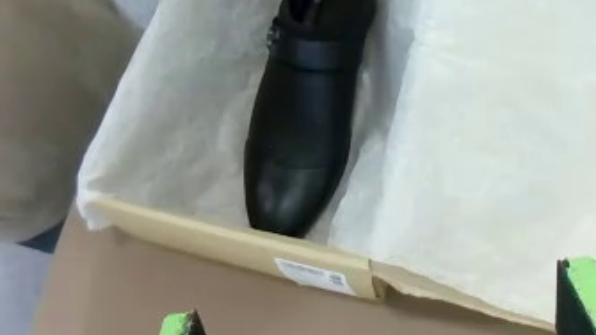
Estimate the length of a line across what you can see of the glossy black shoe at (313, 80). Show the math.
Real span ≈ 7.5 cm
Endpoints: (265, 70), (355, 89)
Apparent span = √((355 − 265)² + (89 − 70)²) = 92 px
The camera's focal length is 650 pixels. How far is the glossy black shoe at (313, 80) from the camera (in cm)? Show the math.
Depth = focal length × real span / apparent span = 650 × 7.5 / 92 = 53.0 cm
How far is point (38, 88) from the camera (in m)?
0.593
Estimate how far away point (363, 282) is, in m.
0.426
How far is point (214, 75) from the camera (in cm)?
54.7
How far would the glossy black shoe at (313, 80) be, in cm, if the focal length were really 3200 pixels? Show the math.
Depth = focal length × real span / apparent span = 3200 × 7.5 / 92 = 260.9 cm
